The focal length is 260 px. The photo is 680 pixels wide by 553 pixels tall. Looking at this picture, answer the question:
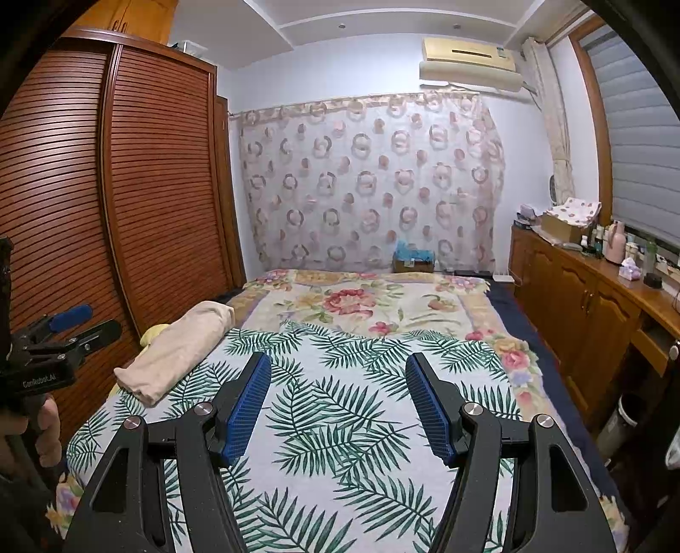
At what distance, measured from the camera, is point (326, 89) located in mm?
1765

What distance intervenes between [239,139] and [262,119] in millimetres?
289

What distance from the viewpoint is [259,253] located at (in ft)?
8.12

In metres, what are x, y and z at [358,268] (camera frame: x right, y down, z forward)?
(0.174, -0.221, 2.293)

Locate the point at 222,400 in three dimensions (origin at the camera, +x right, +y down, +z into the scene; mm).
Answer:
(-42, 39, 87)

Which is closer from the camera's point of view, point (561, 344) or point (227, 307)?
point (227, 307)

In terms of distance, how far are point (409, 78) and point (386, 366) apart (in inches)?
88.10

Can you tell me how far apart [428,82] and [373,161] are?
866 millimetres

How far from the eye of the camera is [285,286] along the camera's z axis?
1.45 metres

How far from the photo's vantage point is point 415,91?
5.308 feet

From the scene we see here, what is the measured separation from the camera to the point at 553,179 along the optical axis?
1.48 metres

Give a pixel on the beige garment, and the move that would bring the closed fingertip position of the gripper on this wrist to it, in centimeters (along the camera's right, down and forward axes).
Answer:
(179, 348), offset (-31.7, 7.1, 33.3)

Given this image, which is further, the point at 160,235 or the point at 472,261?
the point at 472,261

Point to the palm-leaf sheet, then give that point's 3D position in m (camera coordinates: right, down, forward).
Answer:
[340, 416], at (0.003, 0.160, 0.327)

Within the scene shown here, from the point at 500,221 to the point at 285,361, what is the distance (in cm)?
212.3

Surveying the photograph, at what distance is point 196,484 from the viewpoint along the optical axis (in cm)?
5.0

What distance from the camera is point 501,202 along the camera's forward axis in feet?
5.89

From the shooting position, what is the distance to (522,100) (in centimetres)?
136.7

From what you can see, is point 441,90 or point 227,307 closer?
point 227,307
